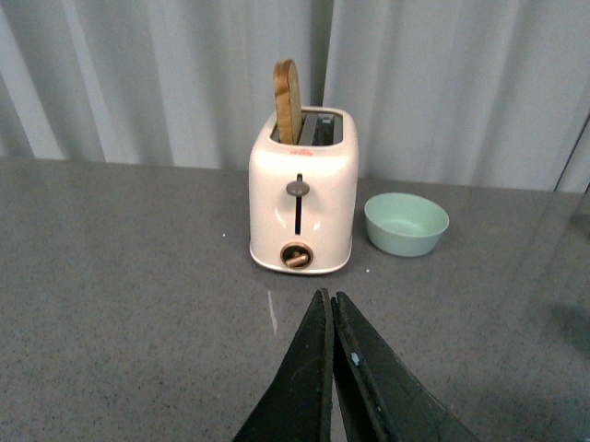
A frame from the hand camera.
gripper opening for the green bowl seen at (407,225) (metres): 0.115
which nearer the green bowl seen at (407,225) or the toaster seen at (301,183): toaster
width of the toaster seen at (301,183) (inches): 4.8
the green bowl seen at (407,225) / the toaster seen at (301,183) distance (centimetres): 27.2
